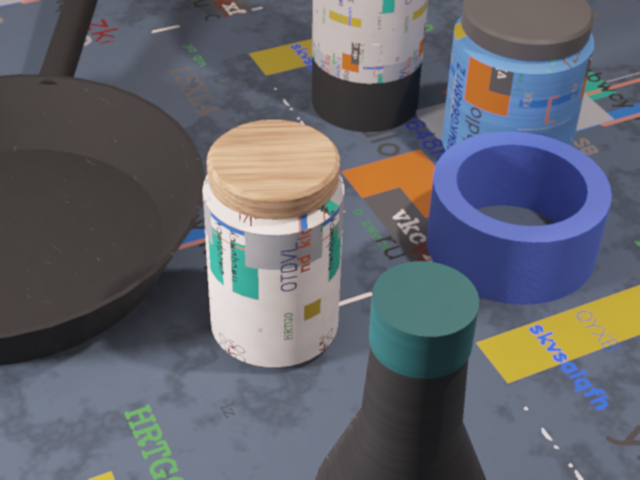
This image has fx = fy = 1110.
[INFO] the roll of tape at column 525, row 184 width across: 3.9 in
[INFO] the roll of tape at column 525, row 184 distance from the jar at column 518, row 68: 3.0 in
